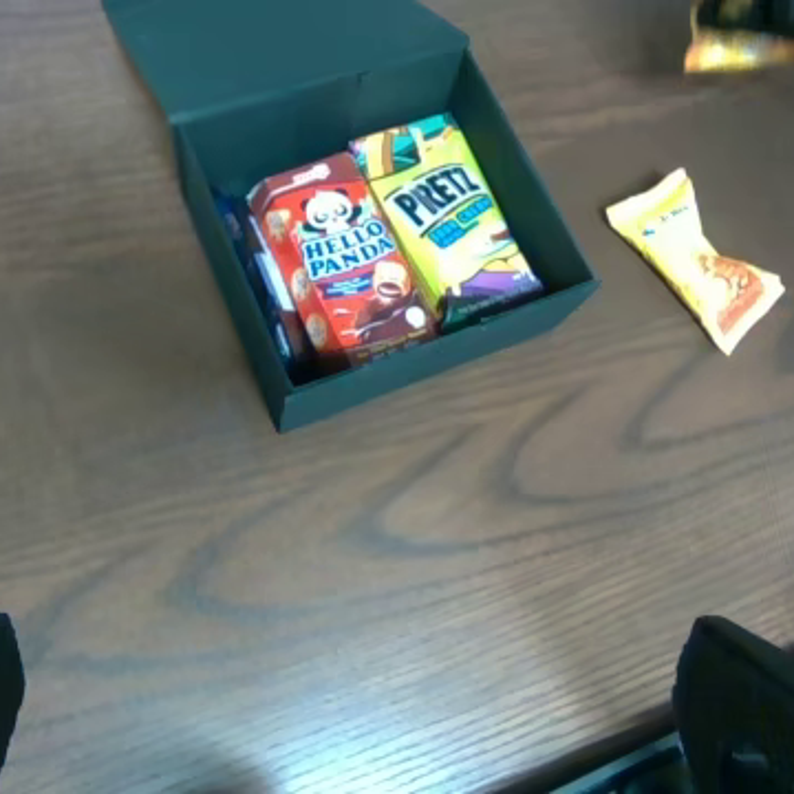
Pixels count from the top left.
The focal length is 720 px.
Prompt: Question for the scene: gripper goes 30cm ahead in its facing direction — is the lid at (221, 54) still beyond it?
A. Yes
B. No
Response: A

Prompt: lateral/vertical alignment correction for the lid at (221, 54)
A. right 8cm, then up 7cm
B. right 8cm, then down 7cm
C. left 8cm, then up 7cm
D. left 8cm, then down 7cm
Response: C

